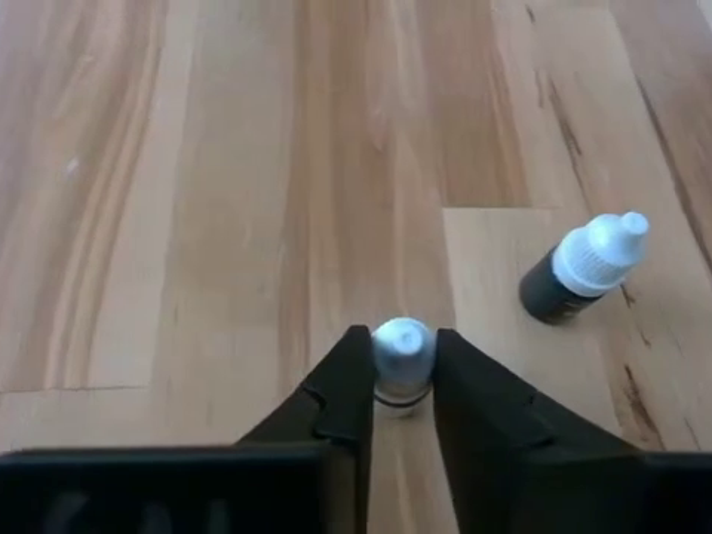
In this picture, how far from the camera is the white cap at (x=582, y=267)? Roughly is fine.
about 5 inches
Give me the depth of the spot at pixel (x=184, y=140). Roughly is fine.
about 7 inches
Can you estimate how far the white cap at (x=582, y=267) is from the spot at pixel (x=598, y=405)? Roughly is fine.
about 2 inches
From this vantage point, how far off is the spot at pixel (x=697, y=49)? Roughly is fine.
about 8 inches
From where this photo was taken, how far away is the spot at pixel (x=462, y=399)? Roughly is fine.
about 3 inches
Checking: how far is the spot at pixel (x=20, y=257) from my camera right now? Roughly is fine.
about 6 inches
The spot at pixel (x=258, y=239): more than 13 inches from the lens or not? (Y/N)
N
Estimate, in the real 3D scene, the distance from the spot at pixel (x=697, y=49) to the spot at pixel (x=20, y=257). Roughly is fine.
about 11 inches
